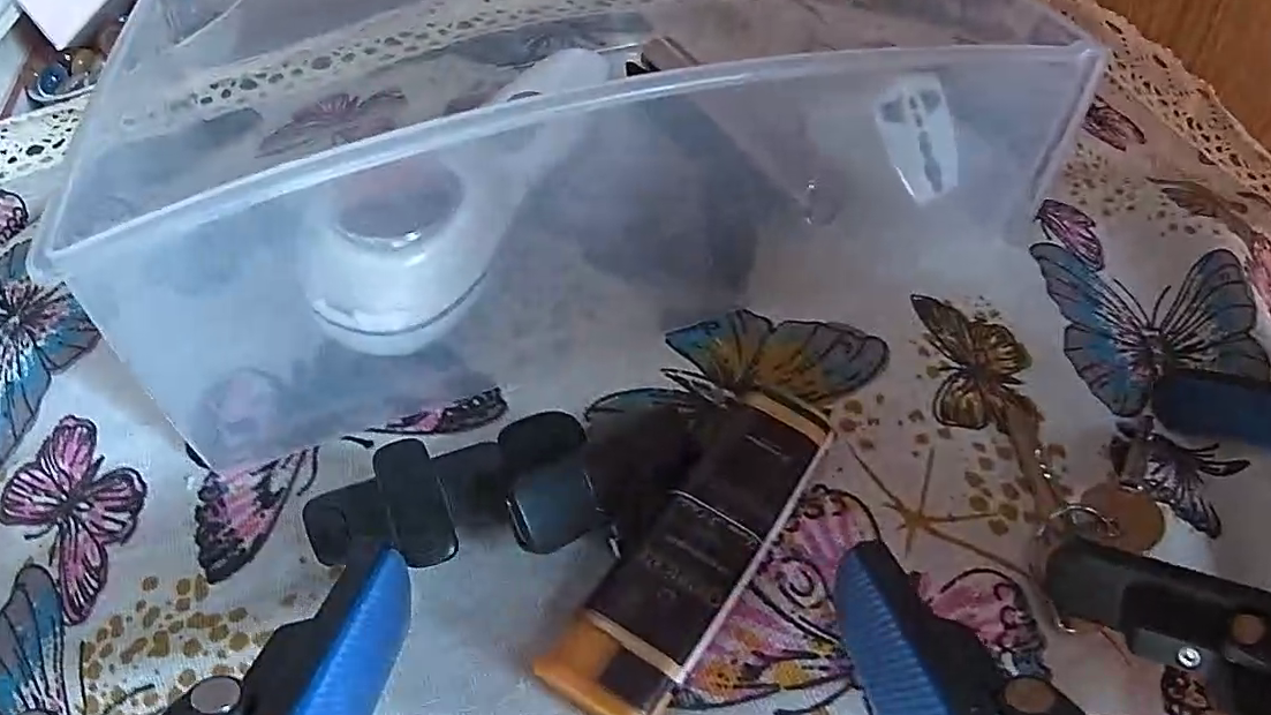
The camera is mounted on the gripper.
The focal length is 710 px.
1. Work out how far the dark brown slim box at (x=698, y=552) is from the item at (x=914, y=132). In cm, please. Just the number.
10.8
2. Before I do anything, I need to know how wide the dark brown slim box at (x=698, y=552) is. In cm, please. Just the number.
2.2
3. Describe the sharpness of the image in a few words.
Somewhat soft and blurry
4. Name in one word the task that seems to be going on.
Tidying
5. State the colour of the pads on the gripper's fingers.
The pads on the gripper's fingers are blue.
